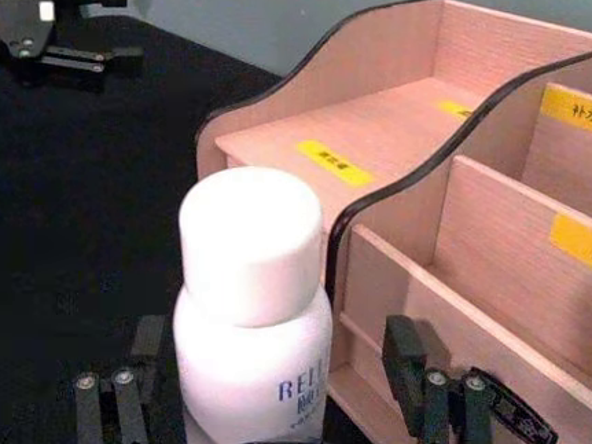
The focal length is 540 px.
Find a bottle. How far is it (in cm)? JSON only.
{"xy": [252, 308], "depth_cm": 12.7}
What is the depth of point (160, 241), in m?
0.356
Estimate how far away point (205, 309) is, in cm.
13.6
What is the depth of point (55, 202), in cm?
39.5
